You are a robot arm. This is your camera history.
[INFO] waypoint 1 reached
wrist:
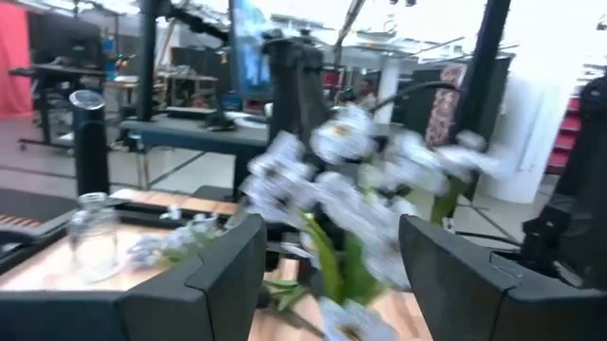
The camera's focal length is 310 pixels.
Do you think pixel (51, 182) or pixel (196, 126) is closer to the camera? pixel (196, 126)
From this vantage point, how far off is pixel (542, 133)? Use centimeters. 342
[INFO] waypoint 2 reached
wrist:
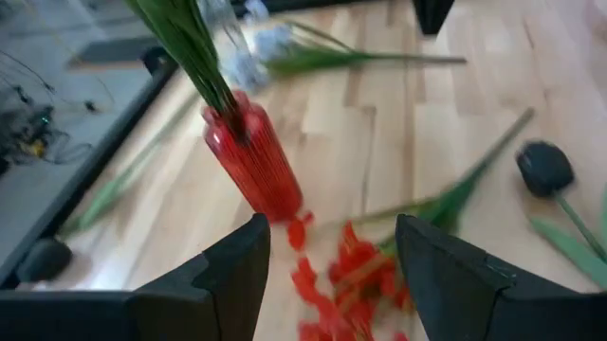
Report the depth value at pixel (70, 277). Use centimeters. 32
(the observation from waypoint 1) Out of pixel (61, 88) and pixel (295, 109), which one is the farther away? pixel (61, 88)
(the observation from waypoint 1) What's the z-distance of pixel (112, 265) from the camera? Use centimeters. 48
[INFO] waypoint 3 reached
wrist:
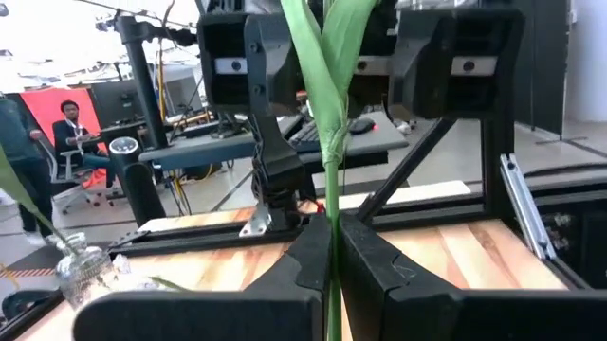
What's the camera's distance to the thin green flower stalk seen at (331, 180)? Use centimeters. 11
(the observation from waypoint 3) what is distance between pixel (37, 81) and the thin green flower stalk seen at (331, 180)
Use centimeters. 585
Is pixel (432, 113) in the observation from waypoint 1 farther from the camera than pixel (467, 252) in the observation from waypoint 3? Yes
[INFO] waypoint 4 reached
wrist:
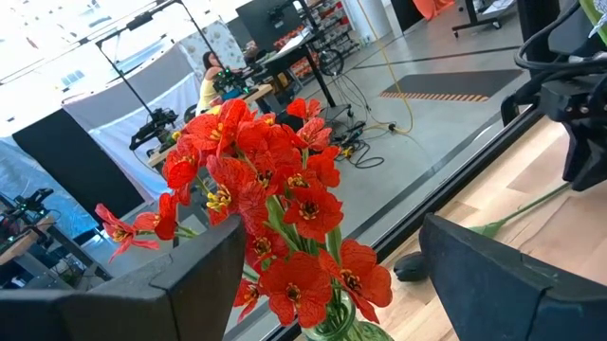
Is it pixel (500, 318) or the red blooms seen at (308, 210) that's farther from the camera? red blooms seen at (308, 210)
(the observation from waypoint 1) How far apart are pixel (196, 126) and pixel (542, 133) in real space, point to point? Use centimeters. 387
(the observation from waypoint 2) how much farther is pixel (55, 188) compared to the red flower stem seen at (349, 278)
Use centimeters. 156
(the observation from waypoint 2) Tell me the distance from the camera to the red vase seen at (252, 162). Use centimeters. 24
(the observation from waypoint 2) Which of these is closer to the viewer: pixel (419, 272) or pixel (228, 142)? pixel (419, 272)
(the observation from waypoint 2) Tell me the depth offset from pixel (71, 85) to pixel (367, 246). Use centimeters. -232
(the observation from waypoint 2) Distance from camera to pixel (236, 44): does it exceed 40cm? Yes
